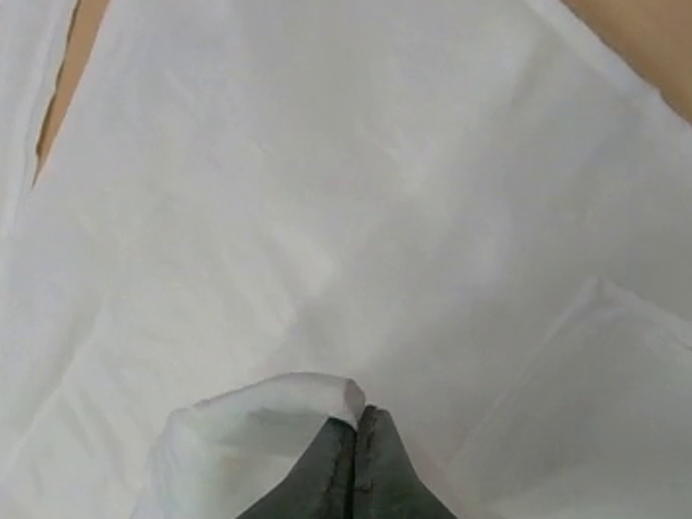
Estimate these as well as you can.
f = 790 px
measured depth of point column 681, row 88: 9 inches
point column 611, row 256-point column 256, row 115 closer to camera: point column 611, row 256
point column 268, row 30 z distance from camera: 12 inches
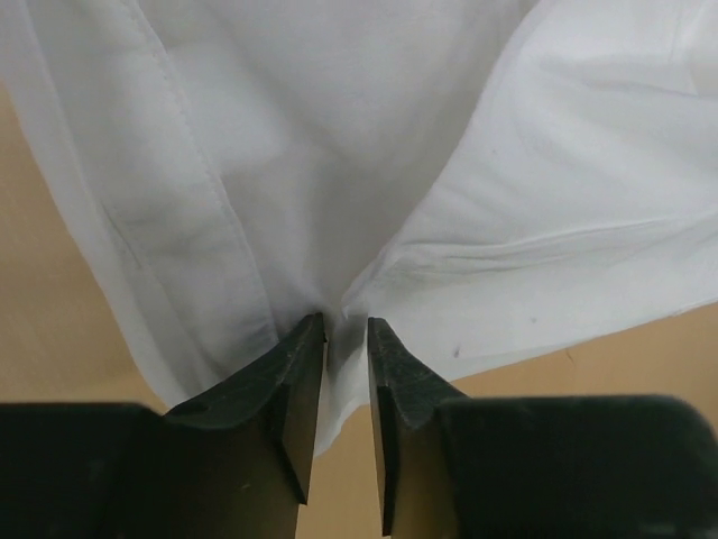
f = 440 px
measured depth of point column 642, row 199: 7 inches
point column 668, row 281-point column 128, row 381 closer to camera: point column 128, row 381
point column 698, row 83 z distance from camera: 6 inches
